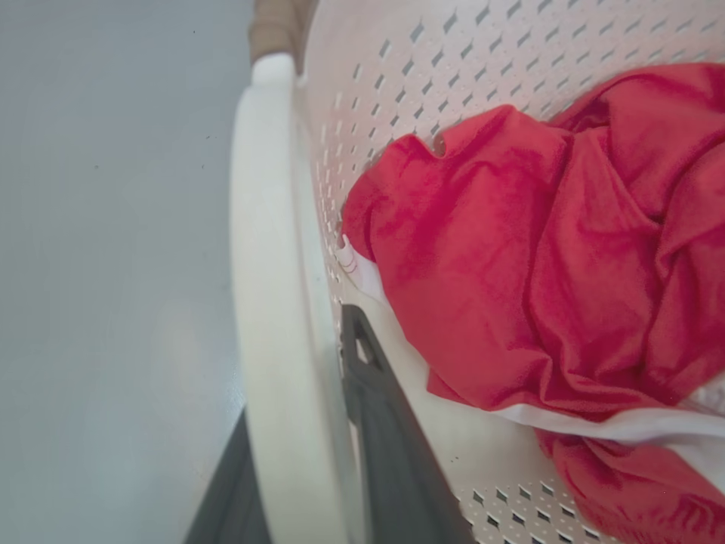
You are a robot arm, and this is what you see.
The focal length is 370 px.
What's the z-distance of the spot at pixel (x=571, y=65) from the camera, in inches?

Approximately 6.5 inches.

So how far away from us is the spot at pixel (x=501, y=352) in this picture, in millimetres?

185 millimetres.

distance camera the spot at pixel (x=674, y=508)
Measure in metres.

0.136 metres, roughly.

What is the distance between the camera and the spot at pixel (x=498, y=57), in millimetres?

146 millimetres.

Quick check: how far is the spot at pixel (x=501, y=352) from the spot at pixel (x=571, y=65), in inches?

Just about 5.3 inches.

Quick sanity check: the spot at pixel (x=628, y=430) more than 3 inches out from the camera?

yes

